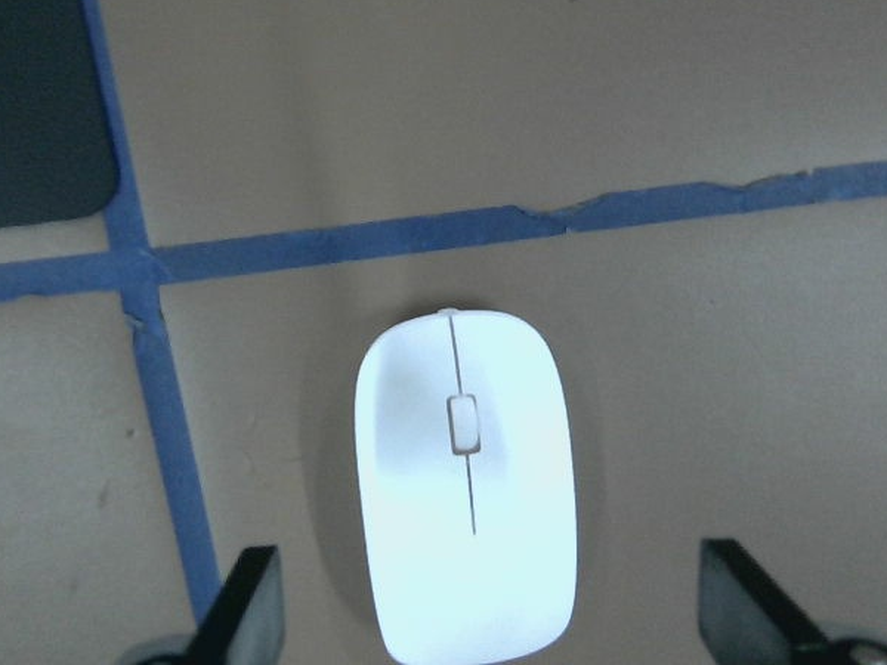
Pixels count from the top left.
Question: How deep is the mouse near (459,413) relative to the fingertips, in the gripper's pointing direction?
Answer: 0.8 in forward.

